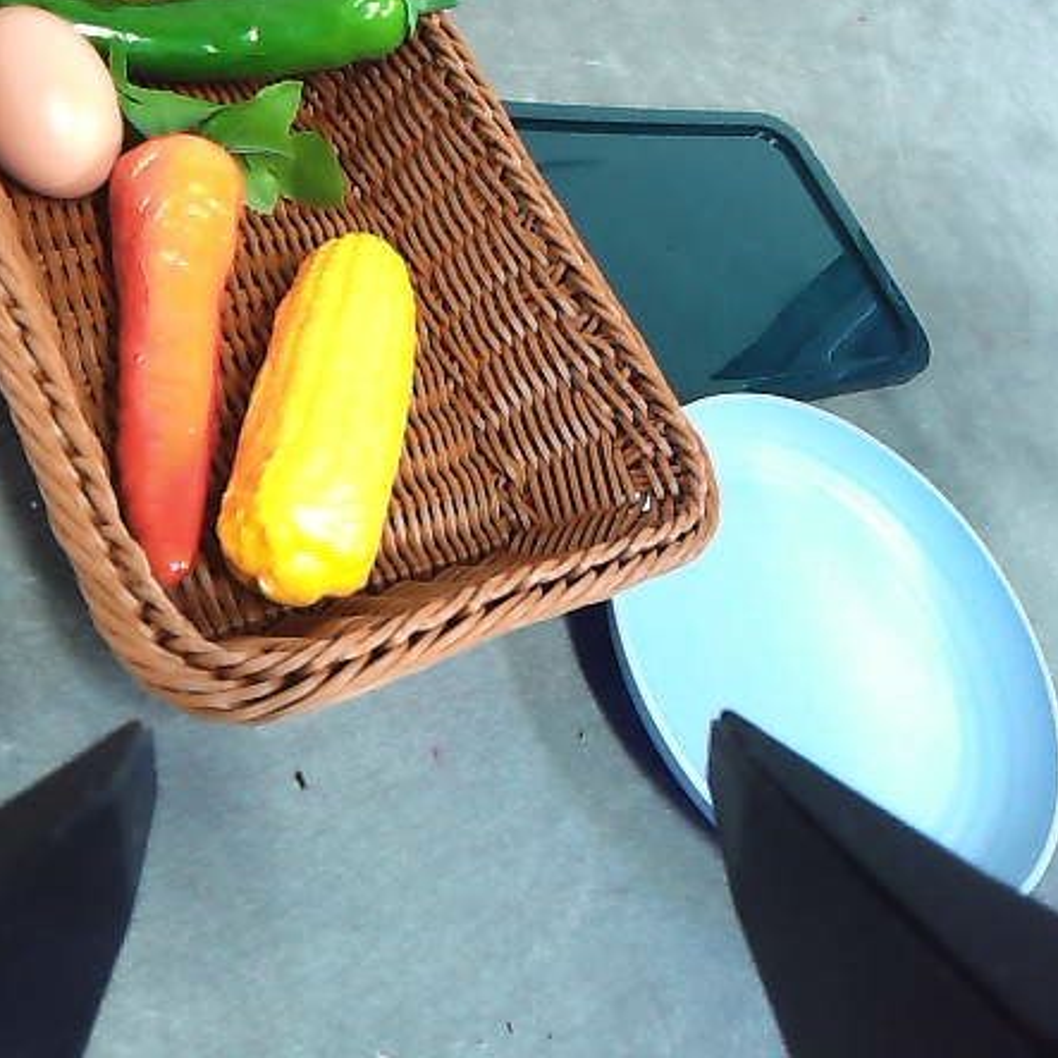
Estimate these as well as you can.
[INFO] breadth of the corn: 4.5 cm
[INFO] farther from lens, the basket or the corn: the basket
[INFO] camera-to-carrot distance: 30.7 cm
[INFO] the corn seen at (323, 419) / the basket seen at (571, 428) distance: 10.2 cm
